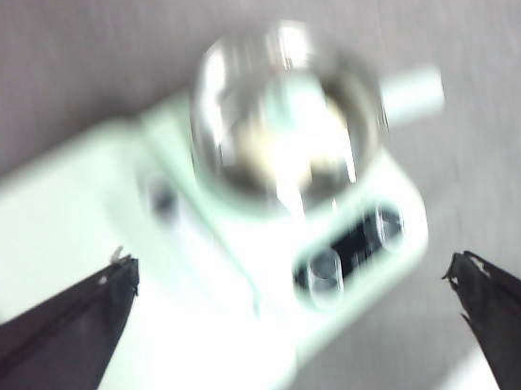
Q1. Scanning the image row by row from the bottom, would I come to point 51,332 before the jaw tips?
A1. yes

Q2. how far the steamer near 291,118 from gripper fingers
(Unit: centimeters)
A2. 18.5

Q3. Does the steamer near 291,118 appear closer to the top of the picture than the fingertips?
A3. yes

